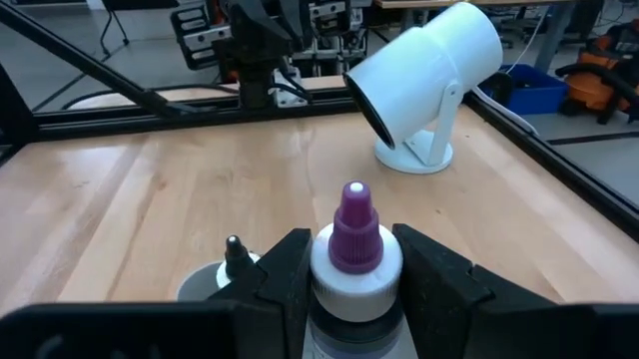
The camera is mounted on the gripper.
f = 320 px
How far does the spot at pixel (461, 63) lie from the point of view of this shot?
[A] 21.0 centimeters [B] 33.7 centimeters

B

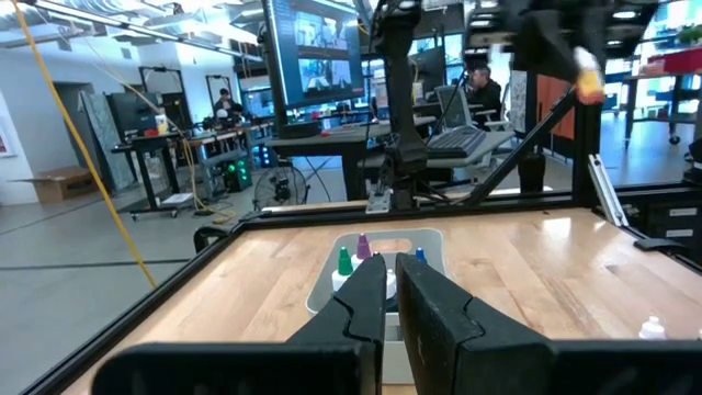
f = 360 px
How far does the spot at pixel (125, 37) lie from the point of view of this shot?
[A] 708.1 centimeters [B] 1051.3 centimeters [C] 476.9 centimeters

C

